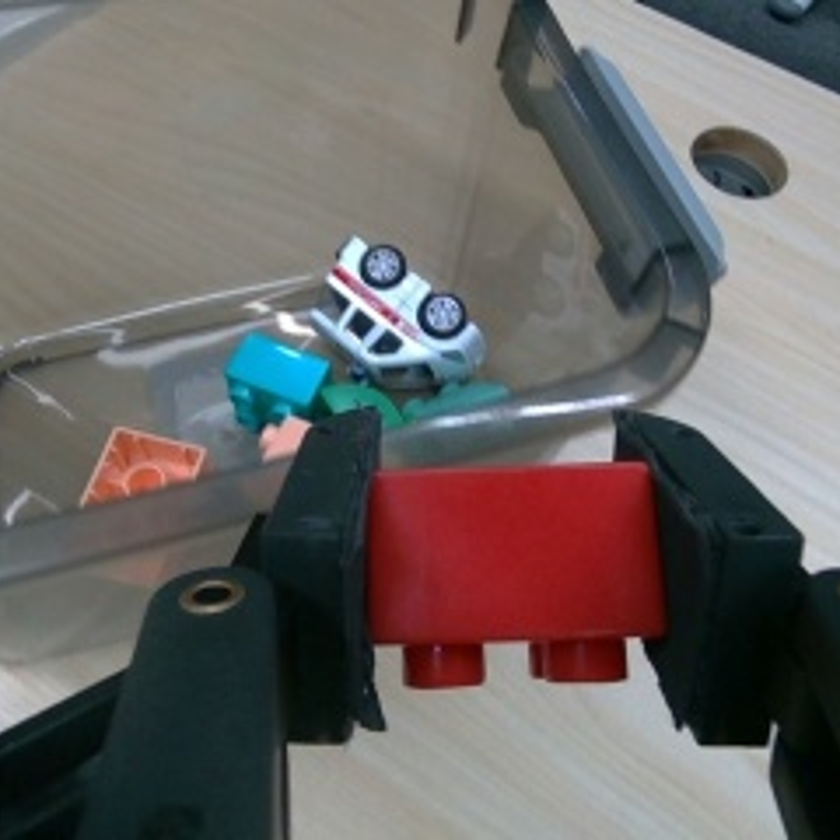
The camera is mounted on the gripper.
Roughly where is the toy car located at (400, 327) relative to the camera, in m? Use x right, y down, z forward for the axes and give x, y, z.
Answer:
[-0.011, -0.032, 0.266]
